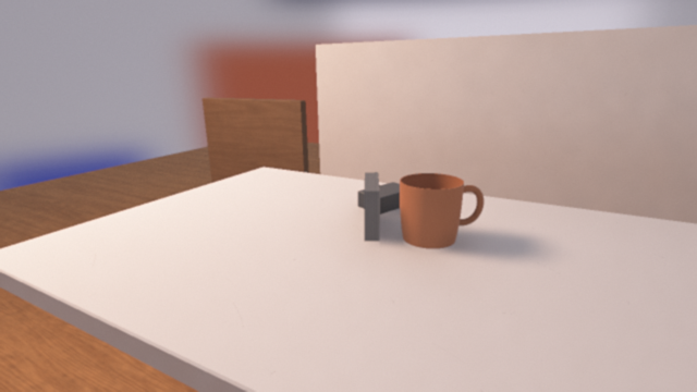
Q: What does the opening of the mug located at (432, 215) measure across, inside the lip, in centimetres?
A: 8.4
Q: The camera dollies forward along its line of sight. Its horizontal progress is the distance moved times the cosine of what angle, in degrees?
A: 17
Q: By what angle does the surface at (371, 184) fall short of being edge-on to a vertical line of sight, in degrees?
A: 90
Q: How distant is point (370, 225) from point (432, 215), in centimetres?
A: 9.0
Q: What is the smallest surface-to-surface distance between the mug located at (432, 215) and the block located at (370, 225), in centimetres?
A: 2.8
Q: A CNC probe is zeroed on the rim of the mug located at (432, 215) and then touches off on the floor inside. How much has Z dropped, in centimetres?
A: 8.1
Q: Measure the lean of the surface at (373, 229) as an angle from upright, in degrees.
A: 0
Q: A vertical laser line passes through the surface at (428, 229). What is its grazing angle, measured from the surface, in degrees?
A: 5
